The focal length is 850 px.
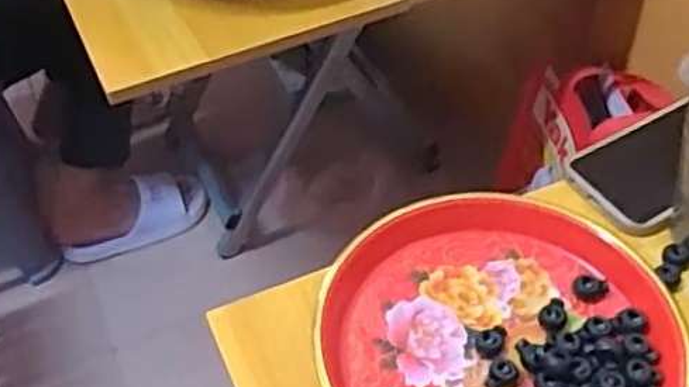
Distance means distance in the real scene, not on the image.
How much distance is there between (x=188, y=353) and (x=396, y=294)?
56.9 cm

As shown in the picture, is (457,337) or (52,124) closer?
(457,337)

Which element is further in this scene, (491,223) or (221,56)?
(221,56)

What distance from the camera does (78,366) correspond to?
1.052 meters

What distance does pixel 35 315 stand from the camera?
43.00 inches

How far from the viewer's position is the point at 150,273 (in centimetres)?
114.4

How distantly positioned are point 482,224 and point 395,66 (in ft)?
2.246

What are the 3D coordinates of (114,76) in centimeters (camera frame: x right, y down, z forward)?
(-20.1, -10.2, 72.7)

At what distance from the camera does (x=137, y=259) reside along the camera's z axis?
1155 millimetres

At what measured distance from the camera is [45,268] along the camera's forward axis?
1.122 metres

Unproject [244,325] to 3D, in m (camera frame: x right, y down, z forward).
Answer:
(-0.067, 0.087, 0.557)

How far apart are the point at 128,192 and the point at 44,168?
12.0cm

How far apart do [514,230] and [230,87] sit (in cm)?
91.0

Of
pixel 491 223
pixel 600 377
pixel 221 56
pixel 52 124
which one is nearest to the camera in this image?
pixel 600 377

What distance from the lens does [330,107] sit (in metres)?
1.331

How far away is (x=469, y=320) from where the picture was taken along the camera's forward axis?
0.559 metres

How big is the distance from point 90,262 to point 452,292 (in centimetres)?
71.5

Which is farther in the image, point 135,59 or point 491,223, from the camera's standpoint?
point 135,59

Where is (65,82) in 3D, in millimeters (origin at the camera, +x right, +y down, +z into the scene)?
(-403, -160, 1199)

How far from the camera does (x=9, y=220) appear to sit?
1.077m

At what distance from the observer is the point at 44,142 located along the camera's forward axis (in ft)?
4.154

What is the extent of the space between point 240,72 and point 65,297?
1.613 ft

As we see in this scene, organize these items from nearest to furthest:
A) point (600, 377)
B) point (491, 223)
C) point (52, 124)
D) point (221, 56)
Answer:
1. point (600, 377)
2. point (491, 223)
3. point (221, 56)
4. point (52, 124)
